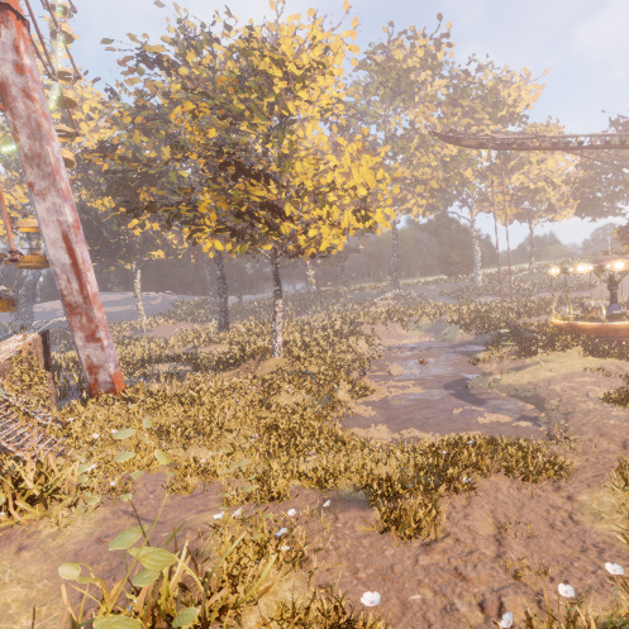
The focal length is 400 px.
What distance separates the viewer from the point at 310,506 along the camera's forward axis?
8.93m

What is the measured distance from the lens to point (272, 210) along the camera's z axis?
660 inches

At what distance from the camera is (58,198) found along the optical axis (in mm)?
15969

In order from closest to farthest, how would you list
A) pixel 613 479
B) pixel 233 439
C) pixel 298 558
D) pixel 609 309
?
pixel 298 558
pixel 613 479
pixel 233 439
pixel 609 309

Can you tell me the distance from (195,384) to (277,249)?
336 inches

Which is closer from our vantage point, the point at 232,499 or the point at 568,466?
the point at 232,499

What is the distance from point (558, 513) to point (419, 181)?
5353 cm

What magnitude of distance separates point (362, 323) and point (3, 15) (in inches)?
1286

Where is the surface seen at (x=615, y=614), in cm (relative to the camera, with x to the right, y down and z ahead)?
(383, 380, 535)

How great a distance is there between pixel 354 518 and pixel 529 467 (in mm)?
4733

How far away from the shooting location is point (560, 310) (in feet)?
120

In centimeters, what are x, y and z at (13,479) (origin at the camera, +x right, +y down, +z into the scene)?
(-704, 381, 968)

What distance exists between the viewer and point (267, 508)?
850 cm

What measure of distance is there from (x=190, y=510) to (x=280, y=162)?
1404cm

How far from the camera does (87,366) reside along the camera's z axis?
18818 millimetres

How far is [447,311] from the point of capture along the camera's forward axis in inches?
1687

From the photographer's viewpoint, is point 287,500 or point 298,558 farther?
point 287,500

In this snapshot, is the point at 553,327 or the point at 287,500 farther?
the point at 553,327

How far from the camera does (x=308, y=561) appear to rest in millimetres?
7042

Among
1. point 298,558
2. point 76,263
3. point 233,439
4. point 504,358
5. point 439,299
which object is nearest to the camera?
point 298,558

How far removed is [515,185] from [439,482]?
6447 centimetres

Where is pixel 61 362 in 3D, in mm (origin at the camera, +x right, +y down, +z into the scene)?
(-19771, 3657, 31904)

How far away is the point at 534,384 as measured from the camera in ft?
58.4
